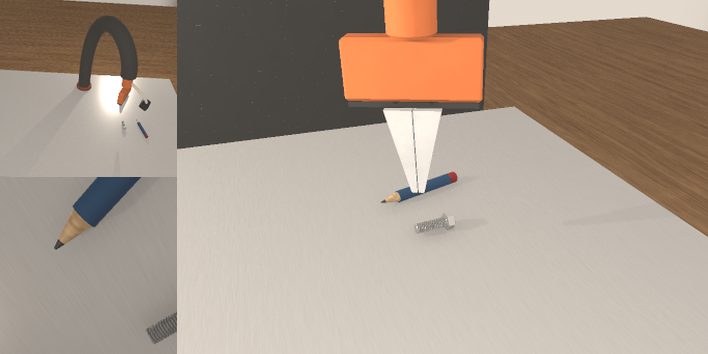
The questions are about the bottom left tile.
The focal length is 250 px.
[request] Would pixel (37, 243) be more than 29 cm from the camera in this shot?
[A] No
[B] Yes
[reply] [A]
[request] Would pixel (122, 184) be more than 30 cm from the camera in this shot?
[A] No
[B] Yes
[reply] [A]
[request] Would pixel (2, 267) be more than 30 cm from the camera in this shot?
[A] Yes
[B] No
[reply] [B]
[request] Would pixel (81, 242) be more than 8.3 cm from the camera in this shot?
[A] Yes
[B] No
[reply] [A]
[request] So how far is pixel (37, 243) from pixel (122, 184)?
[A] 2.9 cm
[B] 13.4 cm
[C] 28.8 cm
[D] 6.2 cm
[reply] [D]
